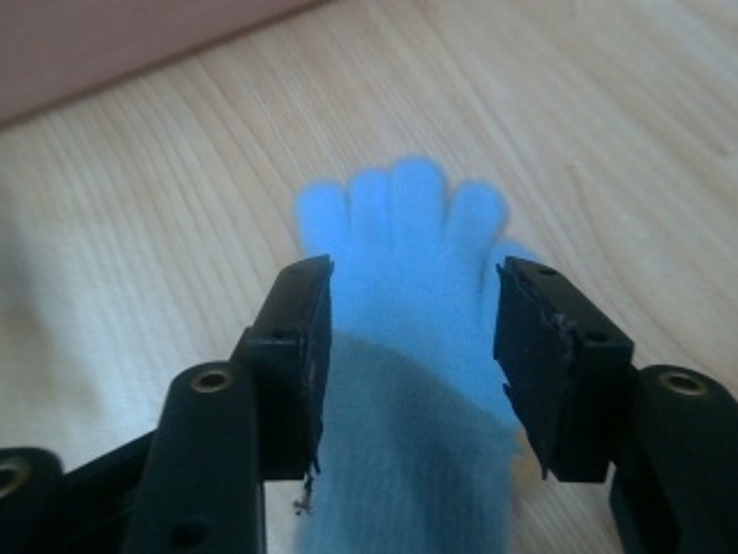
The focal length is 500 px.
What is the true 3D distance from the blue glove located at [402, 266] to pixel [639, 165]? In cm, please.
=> 10.5
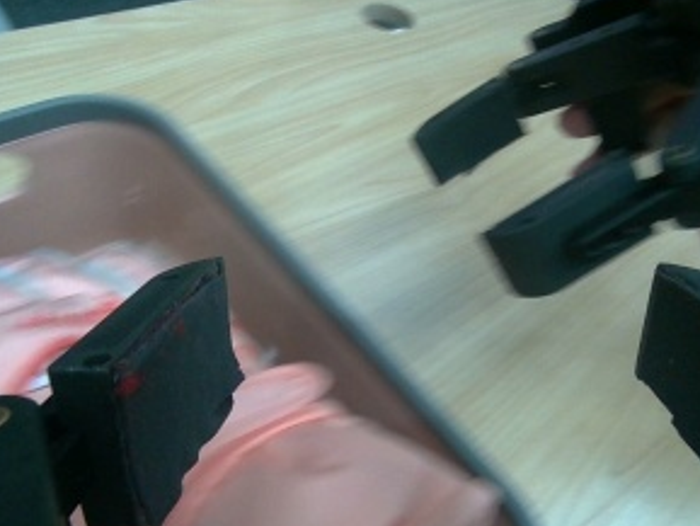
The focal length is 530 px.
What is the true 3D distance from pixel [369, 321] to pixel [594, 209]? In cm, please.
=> 18.4
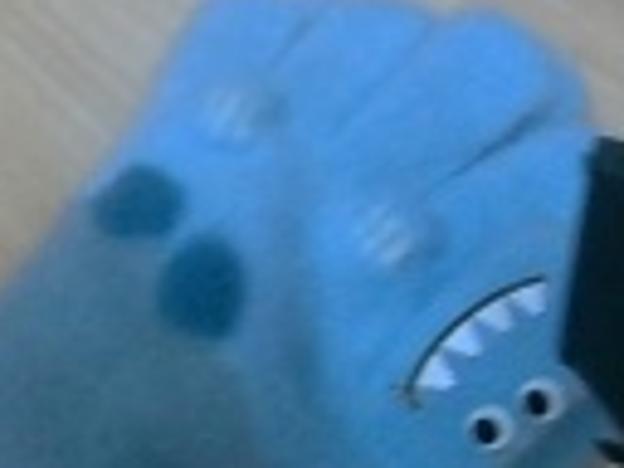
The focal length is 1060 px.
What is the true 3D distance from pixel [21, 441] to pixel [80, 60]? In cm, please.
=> 7.8
